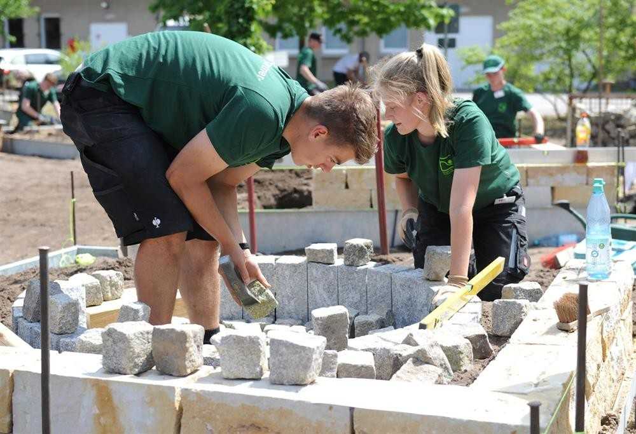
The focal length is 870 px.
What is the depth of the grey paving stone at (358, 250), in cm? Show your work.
Endpoints: (343, 252), (373, 252)
Real size ~ 16.4 cm
Apparent size = 373 - 343 = 30 px
Depth = focal length * real size / apparent size = 870 * 16.4 / 30 = 475.6 cm
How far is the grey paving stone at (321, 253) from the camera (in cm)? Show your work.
Endpoints: (305, 253), (337, 253)
Real size ~ 17.8 cm
Apparent size = 337 - 305 = 32 px
Depth = focal length * real size / apparent size = 870 * 17.8 / 32 = 483.9 cm
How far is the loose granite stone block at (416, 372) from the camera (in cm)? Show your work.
Endpoints: (393, 374), (449, 379)
Real size ~ 18.8 cm
Apparent size = sqrt((449 - 393)**2 + (379 - 374)**2) = 56 px
Depth = focal length * real size / apparent size = 870 * 18.8 / 56 = 292.1 cm
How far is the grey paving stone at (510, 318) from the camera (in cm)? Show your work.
Endpoints: (492, 307), (529, 307)
Real size ~ 16.4 cm
Apparent size = 529 - 492 = 37 px
Depth = focal length * real size / apparent size = 870 * 16.4 / 37 = 385.6 cm
